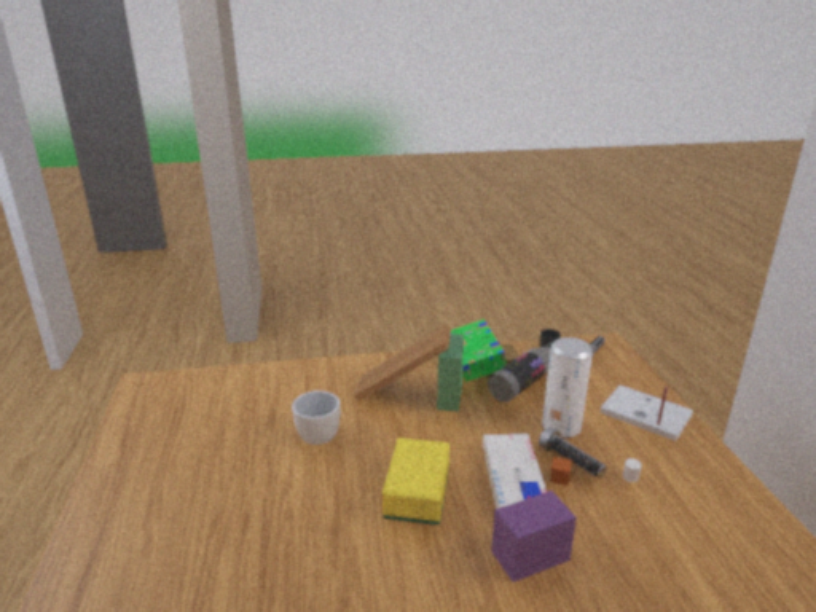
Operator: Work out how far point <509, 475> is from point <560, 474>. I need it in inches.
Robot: 2.6
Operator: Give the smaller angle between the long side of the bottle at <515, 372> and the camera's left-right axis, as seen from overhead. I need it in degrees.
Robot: 48
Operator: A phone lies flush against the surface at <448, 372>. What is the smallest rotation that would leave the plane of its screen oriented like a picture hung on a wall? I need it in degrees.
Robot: 0
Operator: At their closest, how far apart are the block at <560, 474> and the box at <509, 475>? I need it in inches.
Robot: 0.6
